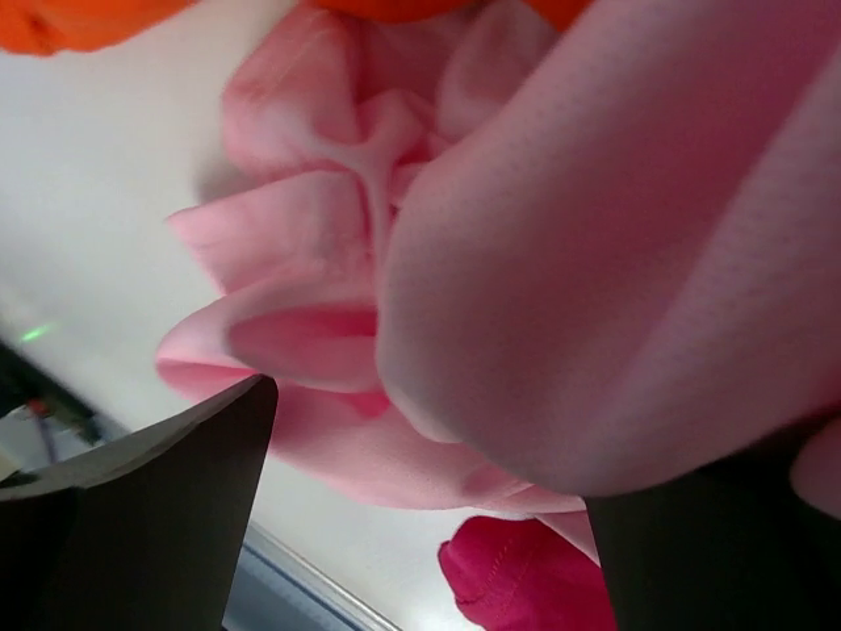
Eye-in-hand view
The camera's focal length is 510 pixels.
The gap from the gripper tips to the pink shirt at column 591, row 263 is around 8.1cm.
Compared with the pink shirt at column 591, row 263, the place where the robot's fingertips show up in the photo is lower.
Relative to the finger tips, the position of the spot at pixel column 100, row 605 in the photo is lower.
